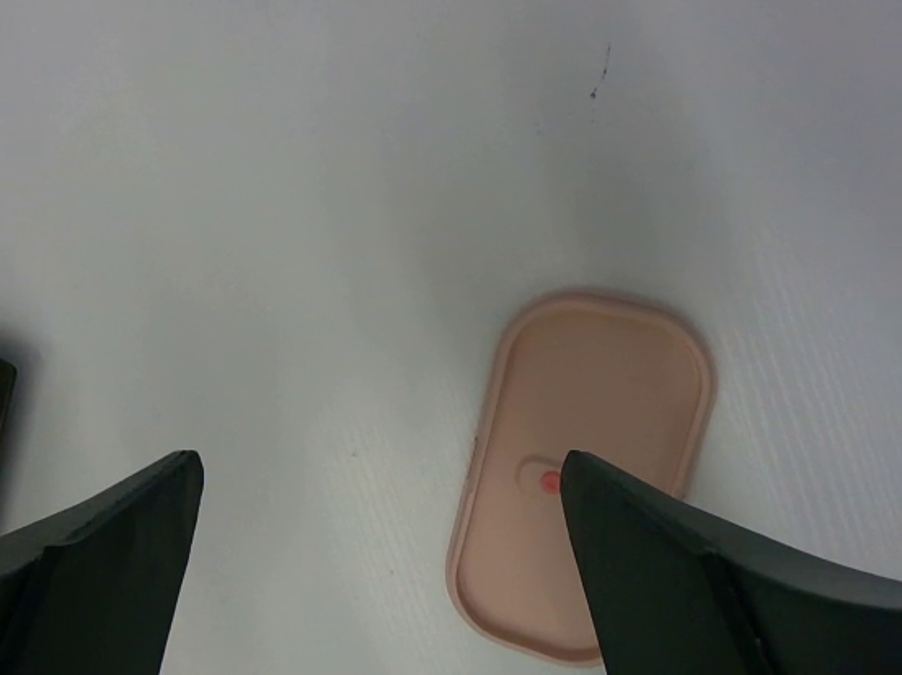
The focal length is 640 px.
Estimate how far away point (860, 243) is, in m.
0.269
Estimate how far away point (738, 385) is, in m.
0.291
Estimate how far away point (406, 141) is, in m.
0.324
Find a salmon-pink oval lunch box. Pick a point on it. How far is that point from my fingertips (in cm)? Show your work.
Where the fingertips would meet: pixel (379, 467), depth: about 14.9 cm
Salmon-pink oval lunch box: pixel (602, 375), depth: about 30.7 cm
Forward = object depth - fingertip depth = 30.7 - 14.9 = 15.8 cm
Right of the fingertips: about 10.6 cm
Down from the fingertips: about -2.3 cm
Straight-line distance = sqrt(forward^2 + right^2 + down^2) = sqrt(15.8^2 + 10.6^2 + (-2.3)^2) = 19.2 cm
